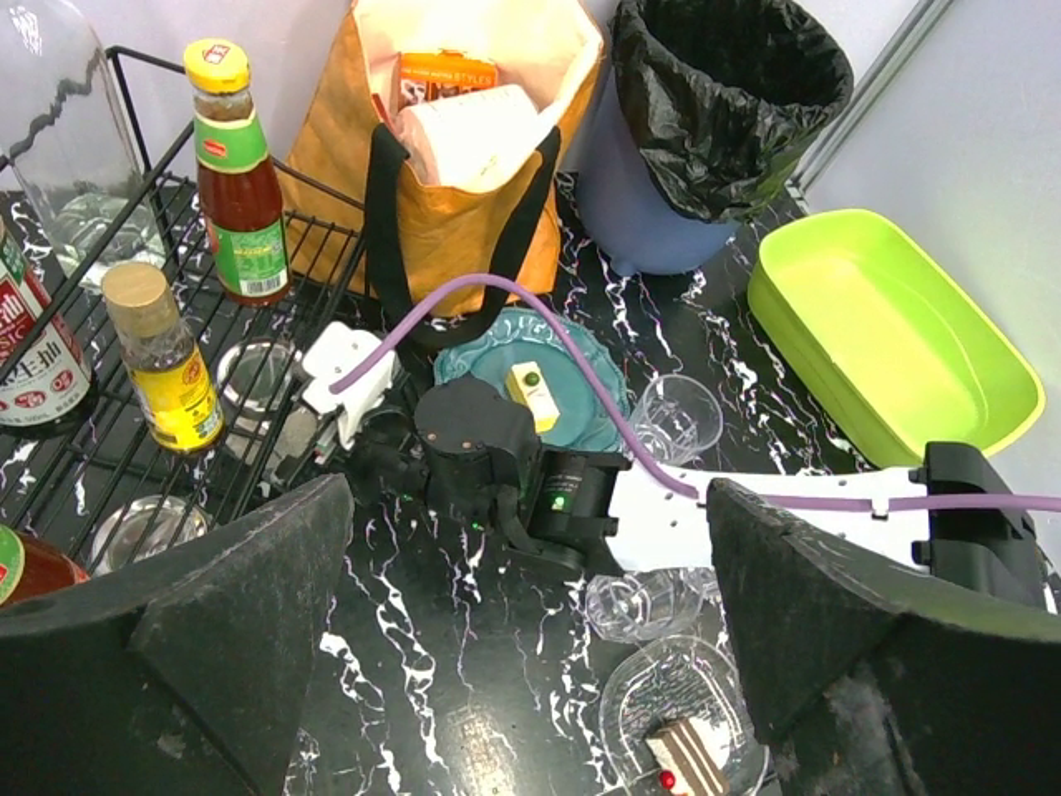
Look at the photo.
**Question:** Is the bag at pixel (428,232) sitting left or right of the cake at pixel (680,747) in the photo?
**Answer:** left

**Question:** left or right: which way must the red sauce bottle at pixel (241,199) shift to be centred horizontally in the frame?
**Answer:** right

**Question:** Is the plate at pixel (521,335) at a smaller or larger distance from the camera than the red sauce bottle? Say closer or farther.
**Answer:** farther

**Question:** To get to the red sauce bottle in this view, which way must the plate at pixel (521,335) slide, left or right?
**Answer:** left

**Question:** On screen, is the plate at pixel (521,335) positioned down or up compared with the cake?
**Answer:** up

